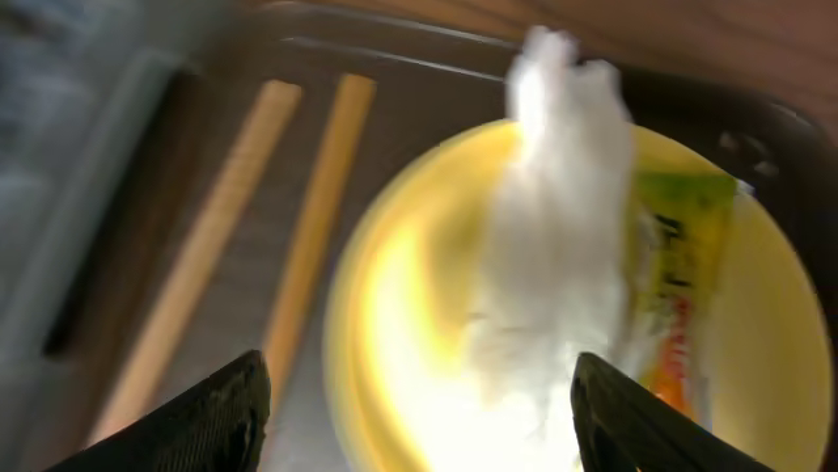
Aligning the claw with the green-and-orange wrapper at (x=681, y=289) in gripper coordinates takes 109mm right and 21mm down.
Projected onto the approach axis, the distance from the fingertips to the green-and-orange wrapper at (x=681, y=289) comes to 77mm.
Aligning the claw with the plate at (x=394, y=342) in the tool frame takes 9mm left and 44mm down.
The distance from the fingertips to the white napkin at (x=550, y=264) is 101mm.
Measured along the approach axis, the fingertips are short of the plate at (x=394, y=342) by 71mm.
